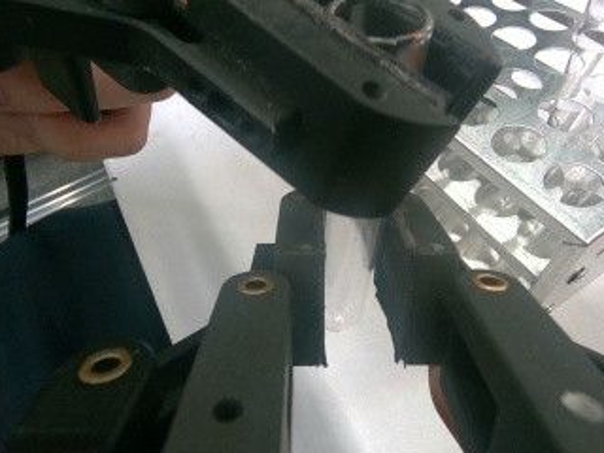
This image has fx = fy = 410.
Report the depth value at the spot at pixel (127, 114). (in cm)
14.1 cm.
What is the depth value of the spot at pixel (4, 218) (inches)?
49.0 in.
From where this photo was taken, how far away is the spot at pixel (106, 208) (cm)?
31.8 cm.
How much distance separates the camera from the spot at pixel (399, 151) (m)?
0.062 m.
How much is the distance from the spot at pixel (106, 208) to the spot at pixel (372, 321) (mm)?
231 mm.
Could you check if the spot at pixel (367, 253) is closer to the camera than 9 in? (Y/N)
Y.
